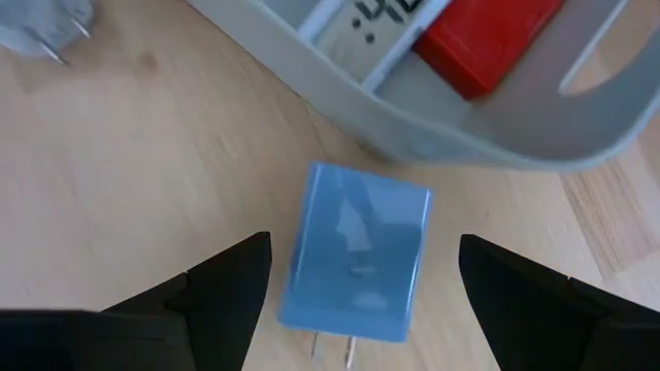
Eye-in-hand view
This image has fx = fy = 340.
To keep clear of the red block near (485,41), which way should the gripper head, right or left, from the camera's view? Answer in JSON.
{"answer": "left"}
If the image were rotated 90 degrees clockwise, would the light blue plug block near (355,253) be below or above the red block near (485,41)? Answer in JSON.
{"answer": "above"}
